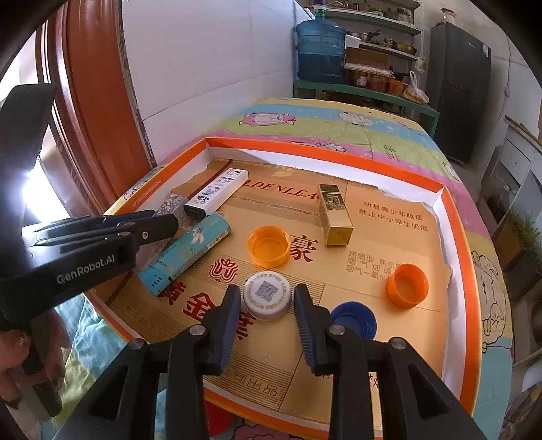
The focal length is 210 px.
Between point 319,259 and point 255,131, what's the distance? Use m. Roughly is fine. 0.29 m
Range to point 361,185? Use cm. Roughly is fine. 21 cm
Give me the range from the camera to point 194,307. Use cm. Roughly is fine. 13 cm
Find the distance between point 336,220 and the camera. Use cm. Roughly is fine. 14 cm
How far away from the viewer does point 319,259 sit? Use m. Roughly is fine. 0.15 m
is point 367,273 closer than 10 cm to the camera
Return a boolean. False
